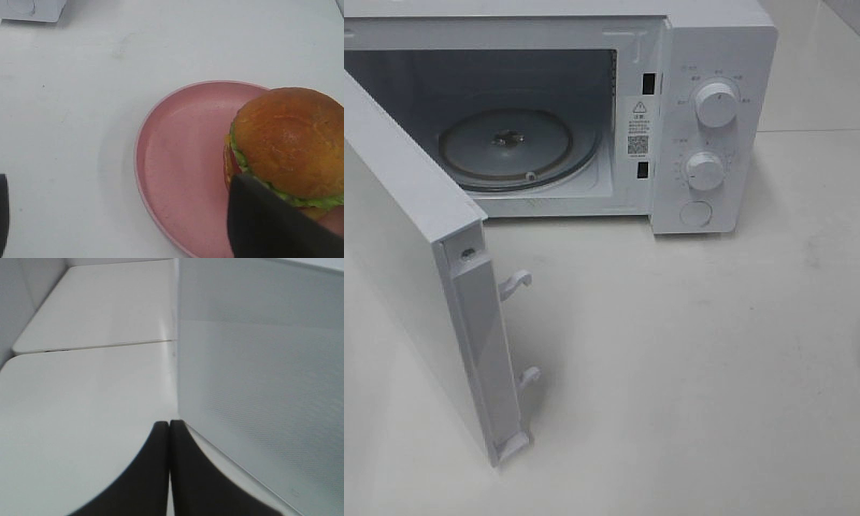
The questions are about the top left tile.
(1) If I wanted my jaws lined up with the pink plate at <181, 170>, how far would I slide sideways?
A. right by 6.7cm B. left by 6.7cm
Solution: A
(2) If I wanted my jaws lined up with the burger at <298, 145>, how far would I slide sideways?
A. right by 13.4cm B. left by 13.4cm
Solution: A
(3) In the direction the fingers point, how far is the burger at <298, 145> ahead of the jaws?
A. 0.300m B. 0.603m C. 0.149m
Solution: C
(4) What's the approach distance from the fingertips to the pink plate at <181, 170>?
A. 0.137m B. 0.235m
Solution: B
